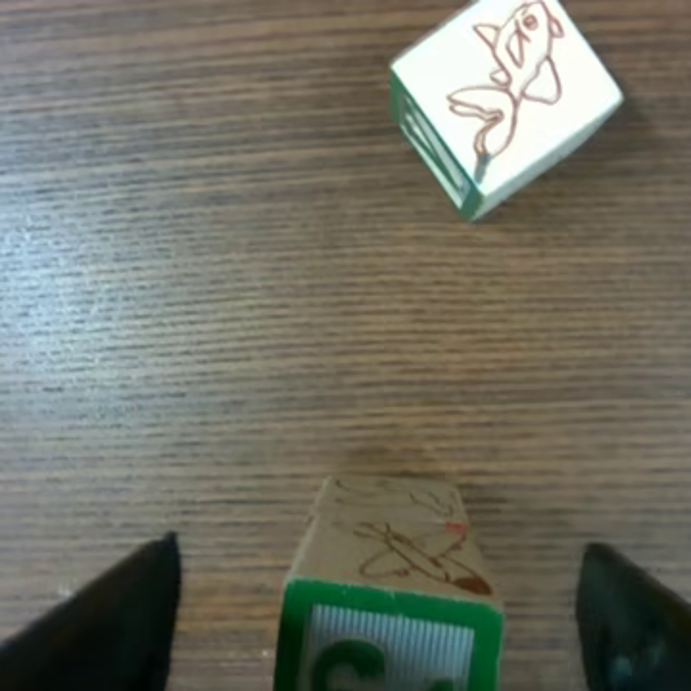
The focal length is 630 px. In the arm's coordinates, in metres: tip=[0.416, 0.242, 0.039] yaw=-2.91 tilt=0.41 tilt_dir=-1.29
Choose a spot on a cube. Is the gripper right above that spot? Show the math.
Cube: at (390, 626)
Spot straight below the gripper: (376, 572)
Gap right in the picture ≈ 0.002 m
Gap up in the picture ≈ -0.004 m
Picture right, in the arm's axes = (cos(yaw), sin(yaw)) = (cos(-2.91), sin(-2.91)) = (-0.973, -0.230)
Picture up, in the arm's axes = (-sin(yaw), cos(yaw)) = (0.230, -0.973)
Move = gap right × picture right + gap up × picture up = 0.002 × (-0.973, -0.230) + (-0.004) × (0.230, -0.973) = (-0.003, 0.003) m
New position = tip + move = (0.416, 0.242) + (-0.003, 0.003) = (0.413, 0.245) m
Distance to move = √((-0.003)² + 0.003²) = 0.004 m
Lined up (within 0.02 m)? 0.004 < 0.02, so yes
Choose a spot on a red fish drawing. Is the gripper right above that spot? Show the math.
Red fish drawing: at (523, 39)
Spot straight below the gripper: (376, 572)
Gap right in the picture ≈ 0.025 m
Gap up in the picture ≈ 0.089 m
Picture right, in the arm's axes = (cos(yaw), sin(yaw)) = (cos(-2.91), sin(-2.91)) = (-0.973, -0.230)
Picture up, in the arm's axes = (-sin(yaw), cos(yaw)) = (0.230, -0.973)
Move = gap right × picture right + gap up × picture up = 0.025 × (-0.973, -0.230) + 0.089 × (0.230, -0.973) = (-0.004, -0.092) m
New position = tip + move = (0.416, 0.242) + (-0.004, -0.092) = (0.412, 0.150) m
Distance to move = √((-0.004)² + (-0.092)²) = 0.092 m
Lined up (within 0.02 m)? 0.092 ≥ 0.02, so no
